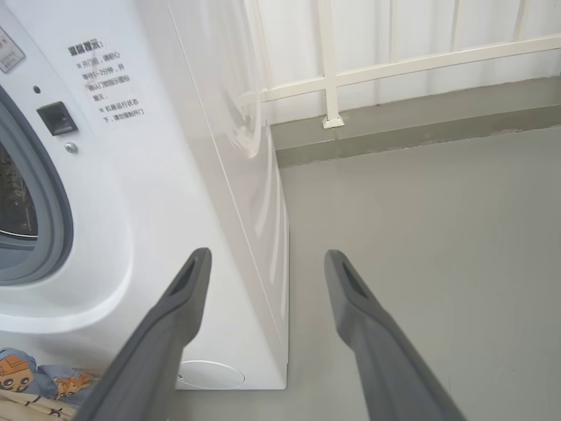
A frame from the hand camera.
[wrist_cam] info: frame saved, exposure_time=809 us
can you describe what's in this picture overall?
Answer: a white front-loading machine with a round door stands on a plain grey floor, with some cartoon-patterned fabric at the lower left. a pale railing runs along a low ledge at the back. two dark gripper fingers reach in from the bottom, open and holding nothing.
How do the spot at (x=486, y=111) and the spot at (x=543, y=281) compare, which is closer to the camera?
Answer: The spot at (x=543, y=281)
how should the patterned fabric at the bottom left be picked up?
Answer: pinch a loose fold and lift gently
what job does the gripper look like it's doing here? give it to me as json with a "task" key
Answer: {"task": "possibly doing laundry at a front-loading washing machine"}
Who's closer to the camera, the spot at (x=222, y=220) or the white railing at pixel (x=329, y=75)?
Answer: The spot at (x=222, y=220)
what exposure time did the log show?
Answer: the log shows an exposure time of 809 us.
Length of the straight line joining the spot at (x=99, y=187) and the white railing at pixel (x=329, y=75) in metres?
Answer: About 0.838 m
